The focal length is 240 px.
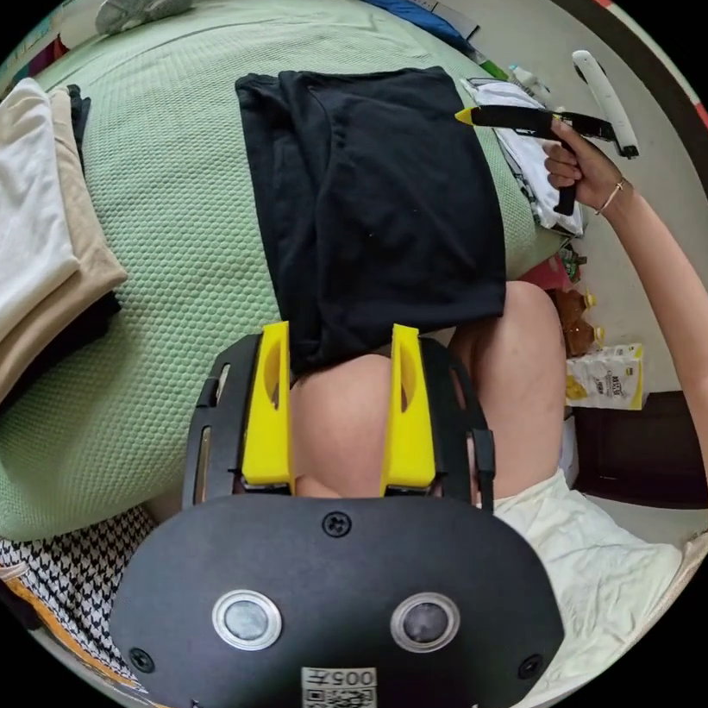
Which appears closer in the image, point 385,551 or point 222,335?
point 385,551

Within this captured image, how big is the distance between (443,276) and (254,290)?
8.61 inches

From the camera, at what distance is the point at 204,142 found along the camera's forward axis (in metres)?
0.189

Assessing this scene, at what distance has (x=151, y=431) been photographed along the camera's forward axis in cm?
18.7

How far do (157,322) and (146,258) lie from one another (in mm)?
70

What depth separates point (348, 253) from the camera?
23.7 cm

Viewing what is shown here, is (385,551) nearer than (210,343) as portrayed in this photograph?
Yes

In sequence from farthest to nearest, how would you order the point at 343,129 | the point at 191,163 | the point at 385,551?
the point at 343,129, the point at 191,163, the point at 385,551

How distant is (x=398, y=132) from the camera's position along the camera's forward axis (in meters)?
0.249

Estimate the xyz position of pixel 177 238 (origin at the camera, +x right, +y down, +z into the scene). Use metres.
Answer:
(-0.181, -0.117, 0.188)

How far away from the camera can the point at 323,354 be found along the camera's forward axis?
24.2cm

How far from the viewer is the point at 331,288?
23.6 centimetres

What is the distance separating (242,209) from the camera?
0.213m

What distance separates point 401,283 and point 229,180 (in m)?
0.232

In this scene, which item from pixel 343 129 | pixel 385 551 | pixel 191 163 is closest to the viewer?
pixel 385 551

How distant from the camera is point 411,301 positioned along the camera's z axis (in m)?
0.270

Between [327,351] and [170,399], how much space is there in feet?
0.555

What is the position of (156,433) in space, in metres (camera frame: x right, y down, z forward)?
(-0.201, 0.085, 0.190)

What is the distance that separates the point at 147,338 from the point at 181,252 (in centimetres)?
9.4

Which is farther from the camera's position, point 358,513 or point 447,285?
point 447,285

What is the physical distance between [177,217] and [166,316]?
107mm

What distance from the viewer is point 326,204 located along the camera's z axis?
22.3 centimetres

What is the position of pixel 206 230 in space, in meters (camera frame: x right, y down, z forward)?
(-0.151, -0.126, 0.199)
